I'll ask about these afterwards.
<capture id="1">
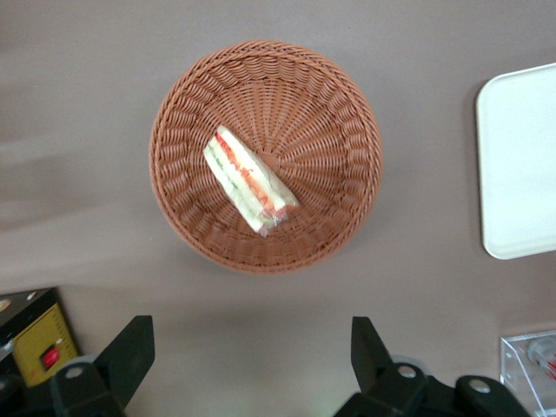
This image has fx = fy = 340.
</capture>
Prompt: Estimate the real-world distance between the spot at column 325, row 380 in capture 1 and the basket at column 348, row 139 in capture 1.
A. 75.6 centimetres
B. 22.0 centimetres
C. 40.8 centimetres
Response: C

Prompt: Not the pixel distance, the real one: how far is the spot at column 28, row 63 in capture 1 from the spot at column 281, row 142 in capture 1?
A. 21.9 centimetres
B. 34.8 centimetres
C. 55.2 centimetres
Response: B

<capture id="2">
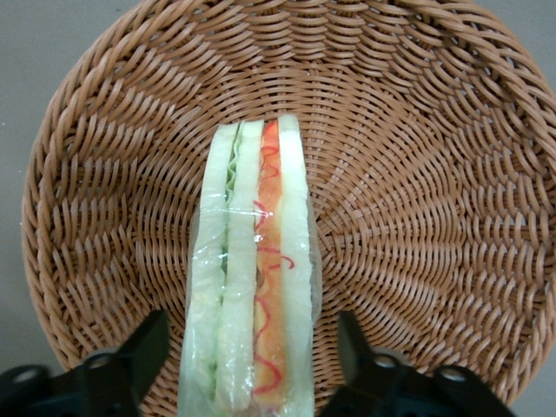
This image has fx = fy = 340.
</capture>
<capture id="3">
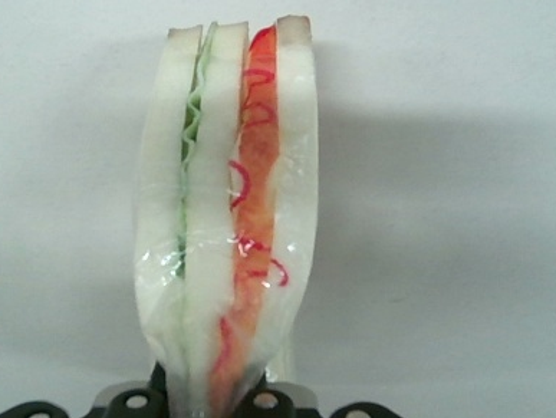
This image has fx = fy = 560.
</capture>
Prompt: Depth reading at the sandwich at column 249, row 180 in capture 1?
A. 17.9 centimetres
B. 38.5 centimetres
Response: B

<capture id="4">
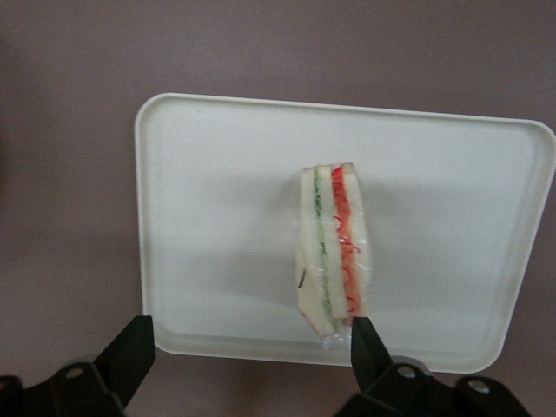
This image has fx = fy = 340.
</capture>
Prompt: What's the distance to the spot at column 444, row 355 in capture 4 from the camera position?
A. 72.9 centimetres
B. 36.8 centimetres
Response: B

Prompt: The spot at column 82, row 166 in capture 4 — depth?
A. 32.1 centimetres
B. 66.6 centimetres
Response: A

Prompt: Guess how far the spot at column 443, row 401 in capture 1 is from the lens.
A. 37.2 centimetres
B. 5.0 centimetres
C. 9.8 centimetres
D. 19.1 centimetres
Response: C

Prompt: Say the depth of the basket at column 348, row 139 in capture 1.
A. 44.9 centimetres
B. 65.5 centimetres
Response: A

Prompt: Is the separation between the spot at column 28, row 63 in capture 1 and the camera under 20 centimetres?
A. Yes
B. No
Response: B

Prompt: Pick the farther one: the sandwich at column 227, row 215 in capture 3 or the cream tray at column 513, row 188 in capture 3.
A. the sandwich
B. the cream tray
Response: B

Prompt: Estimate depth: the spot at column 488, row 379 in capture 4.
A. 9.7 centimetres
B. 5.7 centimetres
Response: A

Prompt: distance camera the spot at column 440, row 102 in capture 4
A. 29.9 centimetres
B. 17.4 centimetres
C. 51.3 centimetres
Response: A

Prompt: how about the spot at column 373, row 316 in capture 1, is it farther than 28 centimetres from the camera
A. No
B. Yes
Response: B

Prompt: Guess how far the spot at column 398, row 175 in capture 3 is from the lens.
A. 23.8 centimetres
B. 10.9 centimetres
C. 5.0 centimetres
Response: A

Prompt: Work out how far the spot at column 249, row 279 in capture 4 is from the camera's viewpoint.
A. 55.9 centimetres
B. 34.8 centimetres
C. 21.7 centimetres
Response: B

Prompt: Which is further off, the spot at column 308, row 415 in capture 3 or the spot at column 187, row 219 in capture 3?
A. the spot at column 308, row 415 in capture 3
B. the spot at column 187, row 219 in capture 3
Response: B

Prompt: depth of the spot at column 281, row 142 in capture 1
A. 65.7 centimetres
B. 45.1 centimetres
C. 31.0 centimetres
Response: B

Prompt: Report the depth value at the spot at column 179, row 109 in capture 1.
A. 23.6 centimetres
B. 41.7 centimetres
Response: B

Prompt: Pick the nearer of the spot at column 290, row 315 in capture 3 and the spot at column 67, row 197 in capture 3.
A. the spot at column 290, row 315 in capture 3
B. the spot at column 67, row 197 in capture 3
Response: A

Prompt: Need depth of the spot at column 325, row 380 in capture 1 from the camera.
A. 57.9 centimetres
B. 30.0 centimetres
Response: A

